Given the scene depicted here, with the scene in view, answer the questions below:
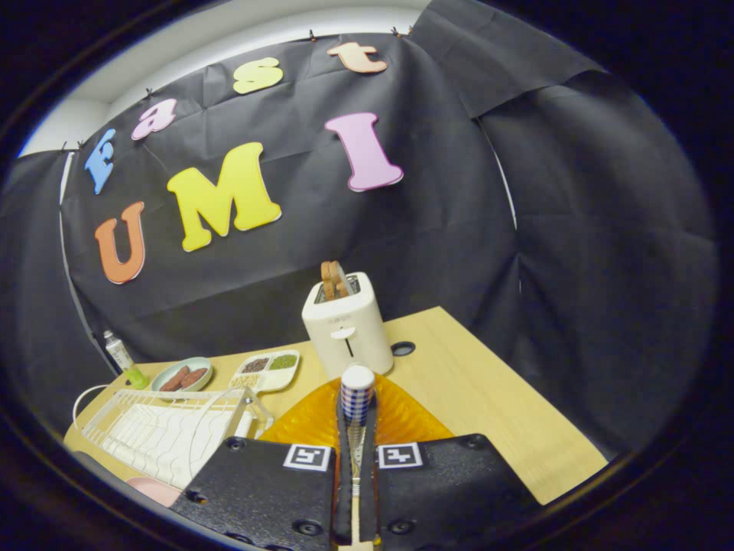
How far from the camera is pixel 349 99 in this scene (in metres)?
0.598

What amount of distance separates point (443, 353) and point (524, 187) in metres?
0.619

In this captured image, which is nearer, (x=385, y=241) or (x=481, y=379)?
(x=481, y=379)

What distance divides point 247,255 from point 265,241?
0.229ft

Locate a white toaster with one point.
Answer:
(348, 327)

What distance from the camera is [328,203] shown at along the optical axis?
65.1cm

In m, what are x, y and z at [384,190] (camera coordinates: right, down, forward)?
(0.053, -0.278, 0.668)

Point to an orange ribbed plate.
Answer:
(405, 419)

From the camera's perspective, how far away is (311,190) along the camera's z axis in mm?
637

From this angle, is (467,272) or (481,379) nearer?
(481,379)

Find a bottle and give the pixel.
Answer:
(121, 355)

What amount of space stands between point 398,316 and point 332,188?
47.1 centimetres

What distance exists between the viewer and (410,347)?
18.20 inches

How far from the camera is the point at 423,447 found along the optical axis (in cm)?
6.2

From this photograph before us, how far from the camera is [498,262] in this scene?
75.5 cm

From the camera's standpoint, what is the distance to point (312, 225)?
25.71 inches

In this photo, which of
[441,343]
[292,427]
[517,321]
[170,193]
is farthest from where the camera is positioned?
[517,321]

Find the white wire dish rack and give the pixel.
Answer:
(155, 432)

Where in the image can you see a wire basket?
(235, 409)

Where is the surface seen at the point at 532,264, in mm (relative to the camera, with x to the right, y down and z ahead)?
(555, -47, 688)

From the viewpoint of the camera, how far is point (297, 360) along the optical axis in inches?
19.45

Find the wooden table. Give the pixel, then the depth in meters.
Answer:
[495,412], 0.238 meters

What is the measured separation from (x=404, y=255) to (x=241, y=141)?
65.0 centimetres
